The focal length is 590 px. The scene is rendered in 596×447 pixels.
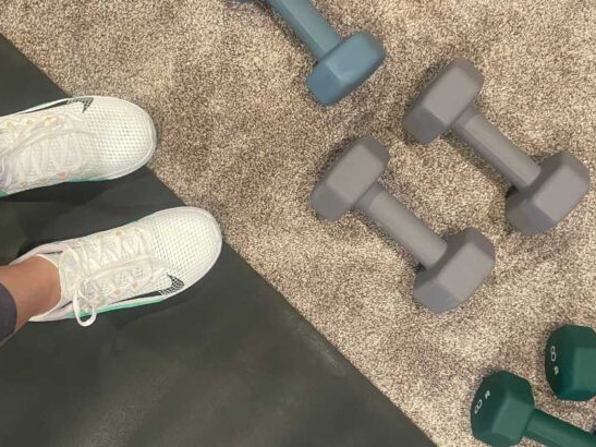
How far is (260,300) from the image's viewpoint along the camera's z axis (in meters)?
1.02

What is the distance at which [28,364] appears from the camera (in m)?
1.00

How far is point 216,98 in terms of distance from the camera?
39.9 inches

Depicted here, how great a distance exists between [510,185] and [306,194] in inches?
13.6

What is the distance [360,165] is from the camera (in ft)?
2.98

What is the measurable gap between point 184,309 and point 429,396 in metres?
0.45

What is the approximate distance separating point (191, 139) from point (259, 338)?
0.36 m

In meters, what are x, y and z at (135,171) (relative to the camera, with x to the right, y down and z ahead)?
(-0.28, -0.09, 1.02)

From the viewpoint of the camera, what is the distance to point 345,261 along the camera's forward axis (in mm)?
1024

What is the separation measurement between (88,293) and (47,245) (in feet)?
0.32

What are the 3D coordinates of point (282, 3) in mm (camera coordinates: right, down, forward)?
(-23, -335, 901)

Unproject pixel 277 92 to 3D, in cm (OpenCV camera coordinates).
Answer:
(-4, -22, 101)

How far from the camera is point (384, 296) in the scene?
102cm

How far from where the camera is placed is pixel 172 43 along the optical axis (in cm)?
101

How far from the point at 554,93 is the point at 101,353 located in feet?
2.90

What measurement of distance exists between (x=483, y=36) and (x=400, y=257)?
39 cm

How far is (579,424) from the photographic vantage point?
1.03 metres

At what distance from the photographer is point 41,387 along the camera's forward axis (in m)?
1.00
